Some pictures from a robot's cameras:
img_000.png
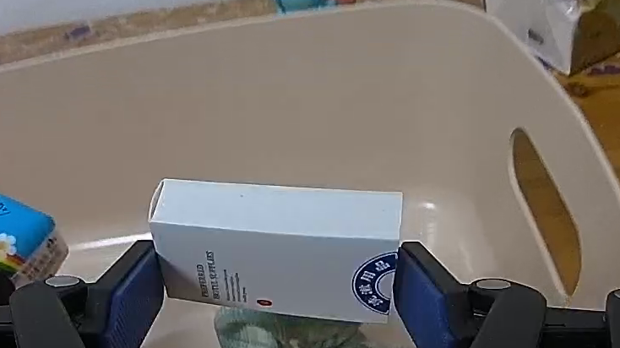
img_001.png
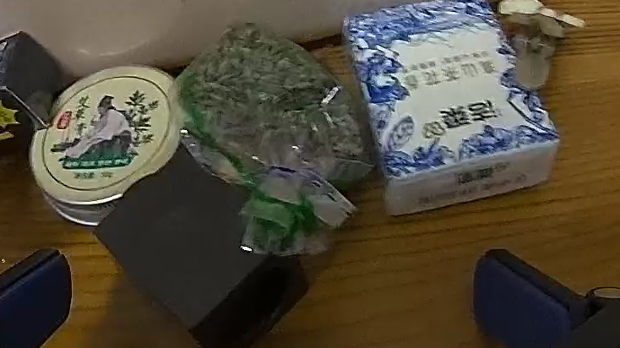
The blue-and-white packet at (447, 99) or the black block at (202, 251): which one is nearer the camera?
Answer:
The black block.
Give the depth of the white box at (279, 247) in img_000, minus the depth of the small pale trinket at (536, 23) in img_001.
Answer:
-47 millimeters.
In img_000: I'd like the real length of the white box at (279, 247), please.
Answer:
51 millimeters.
